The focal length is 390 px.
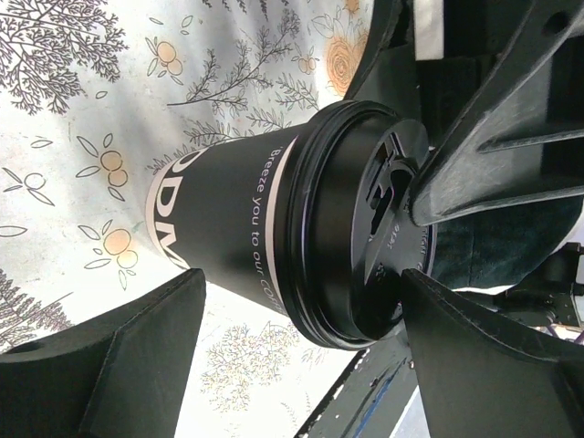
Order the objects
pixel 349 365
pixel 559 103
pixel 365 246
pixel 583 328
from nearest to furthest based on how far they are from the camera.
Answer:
pixel 365 246 < pixel 559 103 < pixel 349 365 < pixel 583 328

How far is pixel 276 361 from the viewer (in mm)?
271

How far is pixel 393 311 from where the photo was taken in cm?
13.9

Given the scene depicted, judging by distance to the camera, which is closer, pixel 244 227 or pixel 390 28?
pixel 244 227

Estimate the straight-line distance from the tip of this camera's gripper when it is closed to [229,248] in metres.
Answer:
0.03

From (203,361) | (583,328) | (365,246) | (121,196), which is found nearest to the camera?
(365,246)

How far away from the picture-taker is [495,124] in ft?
0.45

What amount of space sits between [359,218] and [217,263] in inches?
2.45

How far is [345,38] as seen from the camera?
0.31 metres

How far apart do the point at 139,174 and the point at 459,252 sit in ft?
0.95

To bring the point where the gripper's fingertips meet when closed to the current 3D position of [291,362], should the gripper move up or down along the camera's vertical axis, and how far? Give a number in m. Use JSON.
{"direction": "down", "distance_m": 0.084}

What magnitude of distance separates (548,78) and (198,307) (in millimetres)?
152

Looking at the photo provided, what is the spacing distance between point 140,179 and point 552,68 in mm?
178

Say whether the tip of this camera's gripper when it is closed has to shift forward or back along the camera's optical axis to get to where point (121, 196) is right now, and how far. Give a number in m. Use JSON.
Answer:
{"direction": "forward", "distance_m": 0.035}

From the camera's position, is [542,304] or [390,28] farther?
[542,304]

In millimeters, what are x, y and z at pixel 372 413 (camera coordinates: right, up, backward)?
(80, -191, -378)

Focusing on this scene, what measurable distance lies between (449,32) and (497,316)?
15.8 centimetres

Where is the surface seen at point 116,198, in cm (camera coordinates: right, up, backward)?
(-8.0, 0.9, -18.2)

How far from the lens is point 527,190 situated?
0.15 m

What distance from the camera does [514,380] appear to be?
6.5cm

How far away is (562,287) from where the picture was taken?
1.232ft

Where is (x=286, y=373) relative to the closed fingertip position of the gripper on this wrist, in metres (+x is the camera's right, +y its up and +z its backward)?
(-0.009, -0.090, -0.131)

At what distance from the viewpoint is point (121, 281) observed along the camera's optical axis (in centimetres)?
18.6

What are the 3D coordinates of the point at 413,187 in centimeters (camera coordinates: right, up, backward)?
(4.4, 1.1, -13.9)

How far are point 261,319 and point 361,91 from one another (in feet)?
0.50

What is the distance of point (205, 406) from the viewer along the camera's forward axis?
227mm

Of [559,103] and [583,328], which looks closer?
[559,103]
